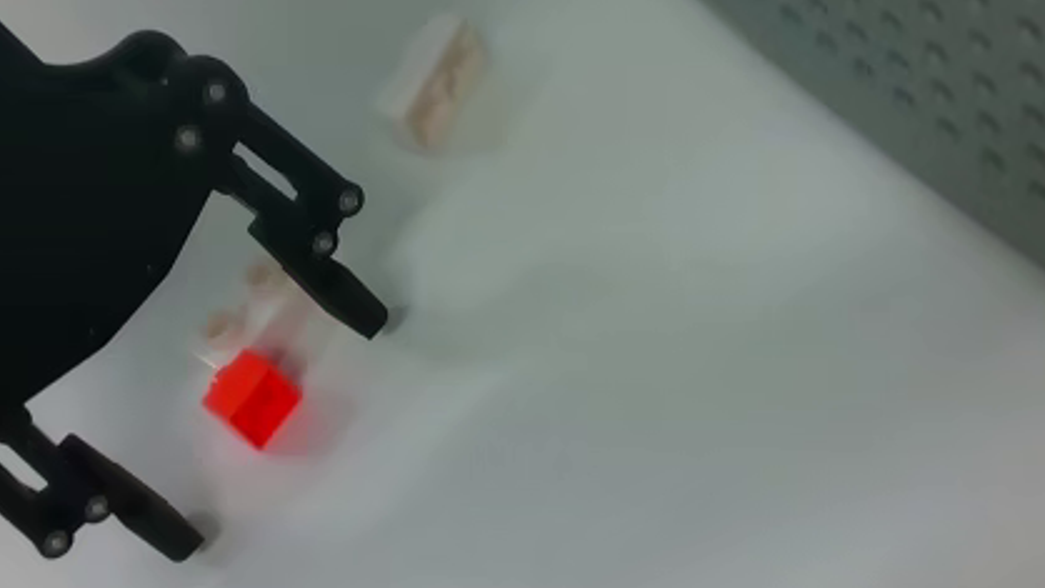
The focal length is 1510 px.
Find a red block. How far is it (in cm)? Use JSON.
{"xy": [253, 396], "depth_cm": 32.1}
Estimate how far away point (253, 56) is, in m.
0.40
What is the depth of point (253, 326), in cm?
33.5
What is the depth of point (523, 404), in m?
0.31
